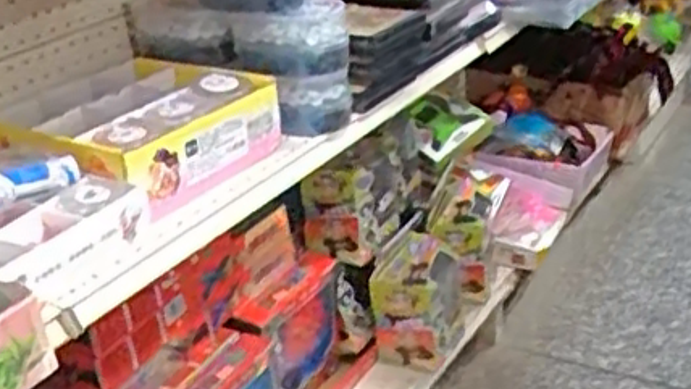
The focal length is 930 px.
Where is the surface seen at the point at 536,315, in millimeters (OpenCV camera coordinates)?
(378, 239, 1828)

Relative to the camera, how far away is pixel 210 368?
1.14 meters

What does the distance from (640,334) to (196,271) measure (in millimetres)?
975

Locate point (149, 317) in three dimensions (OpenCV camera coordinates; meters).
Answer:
(-0.230, 0.144, 1.082)

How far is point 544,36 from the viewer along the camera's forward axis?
1.98 meters

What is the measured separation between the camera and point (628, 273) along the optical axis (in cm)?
196.5

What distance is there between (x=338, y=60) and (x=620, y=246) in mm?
1191

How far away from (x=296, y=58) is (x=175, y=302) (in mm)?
329

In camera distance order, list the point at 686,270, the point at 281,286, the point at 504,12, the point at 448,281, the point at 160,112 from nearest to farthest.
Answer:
the point at 160,112, the point at 281,286, the point at 448,281, the point at 504,12, the point at 686,270

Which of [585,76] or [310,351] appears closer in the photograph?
[310,351]

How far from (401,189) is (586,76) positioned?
2.122ft

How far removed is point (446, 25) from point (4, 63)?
0.71 meters

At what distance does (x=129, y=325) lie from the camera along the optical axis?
3.460ft

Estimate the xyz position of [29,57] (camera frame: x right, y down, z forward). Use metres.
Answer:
(-0.381, -0.166, 1.124)

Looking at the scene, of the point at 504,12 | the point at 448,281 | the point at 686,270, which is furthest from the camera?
the point at 686,270

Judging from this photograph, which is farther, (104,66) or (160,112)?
(104,66)

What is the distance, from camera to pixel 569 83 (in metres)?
2.06

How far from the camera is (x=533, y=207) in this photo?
74.89 inches

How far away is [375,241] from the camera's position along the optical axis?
4.576 ft

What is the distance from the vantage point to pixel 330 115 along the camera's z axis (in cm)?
115.4

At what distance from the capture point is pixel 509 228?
5.743 ft

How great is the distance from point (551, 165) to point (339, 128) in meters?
0.89

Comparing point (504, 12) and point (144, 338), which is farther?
point (504, 12)
